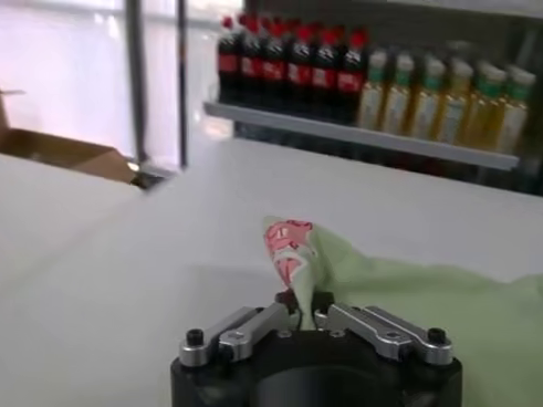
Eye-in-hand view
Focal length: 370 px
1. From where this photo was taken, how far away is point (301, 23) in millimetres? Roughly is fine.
1144 mm
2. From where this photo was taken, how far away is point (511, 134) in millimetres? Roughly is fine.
919 mm
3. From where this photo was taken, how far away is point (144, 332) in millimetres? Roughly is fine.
251 mm
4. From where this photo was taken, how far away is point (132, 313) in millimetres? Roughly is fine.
265 mm
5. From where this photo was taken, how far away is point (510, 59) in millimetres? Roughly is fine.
1134 mm
